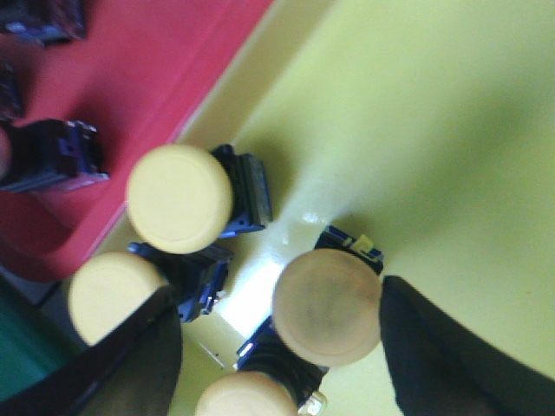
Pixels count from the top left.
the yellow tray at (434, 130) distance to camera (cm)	20
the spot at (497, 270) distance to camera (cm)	19
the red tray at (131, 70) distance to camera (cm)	23
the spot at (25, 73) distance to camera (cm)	25
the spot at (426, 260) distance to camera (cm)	20
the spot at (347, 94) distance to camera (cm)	21
